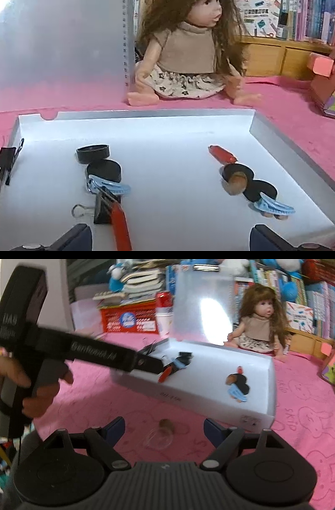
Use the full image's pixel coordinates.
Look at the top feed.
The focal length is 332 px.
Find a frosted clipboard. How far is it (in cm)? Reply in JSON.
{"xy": [60, 16], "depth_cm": 44.7}
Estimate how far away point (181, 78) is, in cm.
54.0
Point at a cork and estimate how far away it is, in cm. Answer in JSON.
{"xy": [237, 181], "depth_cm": 31.6}
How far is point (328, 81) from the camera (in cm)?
55.2
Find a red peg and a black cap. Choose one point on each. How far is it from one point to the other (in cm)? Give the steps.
Red peg: at (121, 234), depth: about 24.5 cm
Black cap: at (93, 154), depth: about 32.8 cm
Offset across the image: about 7.2 cm
Depth offset = 32.8 - 24.5 = 8.3 cm
Straight-line distance = sqrt(offset across the image^2 + depth offset^2) = sqrt(7.2^2 + 8.3^2) = 11.0 cm
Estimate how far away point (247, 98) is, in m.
0.529
